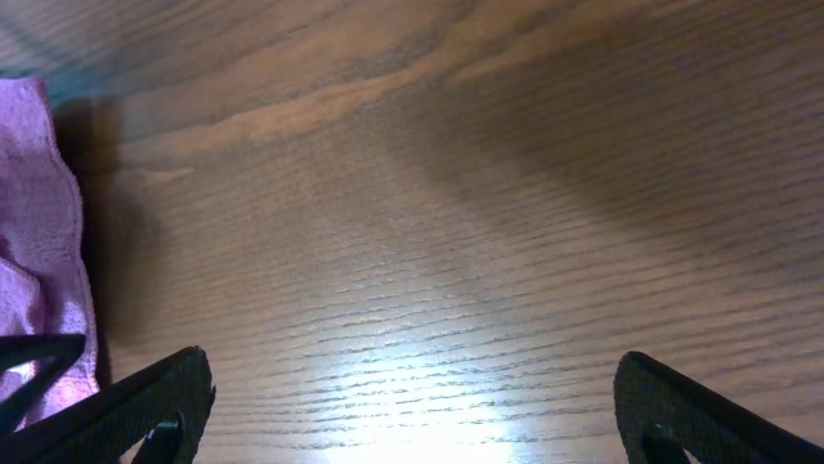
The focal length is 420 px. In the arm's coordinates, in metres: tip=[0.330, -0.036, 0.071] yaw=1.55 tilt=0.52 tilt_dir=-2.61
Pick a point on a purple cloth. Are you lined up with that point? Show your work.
Purple cloth: pixel (44, 281)
Where the gripper would land: (466, 314)
Gap right in the picture ≈ -0.242 m
Gap up in the picture ≈ 0.005 m
Picture right, in the arm's axes = (cos(yaw), sin(yaw)) = (cos(1.55), sin(1.55)) = (0.021, 1.000)
Picture up, in the arm's axes = (-sin(yaw), cos(yaw)) = (-1.000, 0.021)
Move = gap right * picture right + gap up * picture up = -0.242 * (0.021, 1.000) + 0.005 * (-1.000, 0.021) = (-0.010, -0.242) m
Goal = tip + move = (0.330, -0.036) + (-0.010, -0.242) = (0.320, -0.278) m
Distance to move = sqrt((-0.010)^2 + (-0.242)^2) = 0.242 m
Lined up (within 0.02 m)? 0.242 >= 0.02, so no
